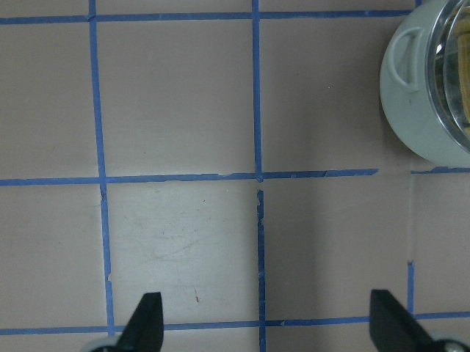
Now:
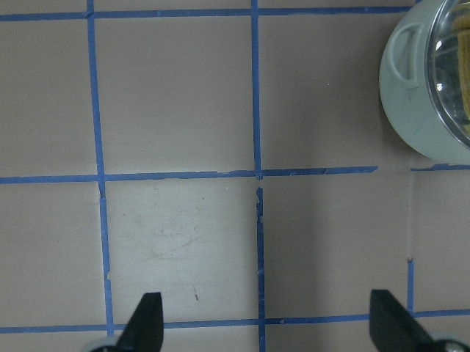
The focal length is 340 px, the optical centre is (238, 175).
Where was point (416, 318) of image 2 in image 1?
[416, 320]
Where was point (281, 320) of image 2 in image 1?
[282, 322]
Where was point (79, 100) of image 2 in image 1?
[81, 103]
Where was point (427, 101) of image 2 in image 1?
[428, 105]
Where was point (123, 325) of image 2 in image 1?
[124, 326]
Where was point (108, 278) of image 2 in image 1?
[109, 279]
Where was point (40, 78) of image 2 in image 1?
[42, 81]
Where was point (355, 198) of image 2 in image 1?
[355, 200]
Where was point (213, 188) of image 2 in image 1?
[214, 191]
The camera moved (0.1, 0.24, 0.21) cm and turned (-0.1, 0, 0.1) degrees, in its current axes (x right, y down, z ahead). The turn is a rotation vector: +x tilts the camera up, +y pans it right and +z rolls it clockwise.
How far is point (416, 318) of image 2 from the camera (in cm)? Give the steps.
In image 1: (416, 320)
Lens distortion: small
Without the rotation = (416, 320) rotated by (0.1, 0, -0.1) degrees = (416, 319)
Shift in y = 319 − 318 = 1 px, too small to triangulate
Estimated depth ≈ 54.9 cm
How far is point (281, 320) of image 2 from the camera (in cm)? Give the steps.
In image 1: (282, 322)
Lens distortion: small
Without the rotation = (282, 322) rotated by (0.1, 0, -0.1) degrees = (282, 321)
Shift in x = 282 − 281 = 1 px, too small to triangulate
Estimated depth ≈ 54.4 cm
